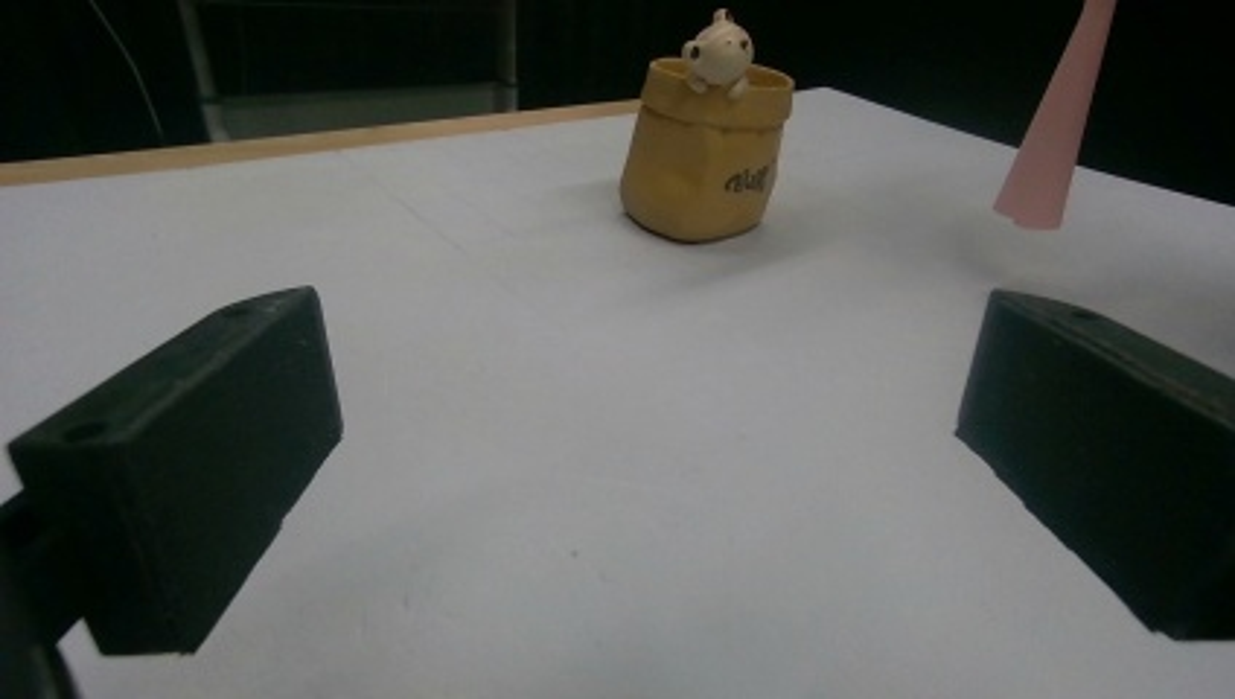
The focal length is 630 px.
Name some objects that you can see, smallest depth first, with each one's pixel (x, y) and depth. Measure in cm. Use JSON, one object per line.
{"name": "white animal figurine", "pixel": [720, 56], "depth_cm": 27.5}
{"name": "pink paper strip", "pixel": [1035, 190], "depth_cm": 29.9}
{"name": "yellow bag-shaped pot", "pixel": [700, 167], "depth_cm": 30.8}

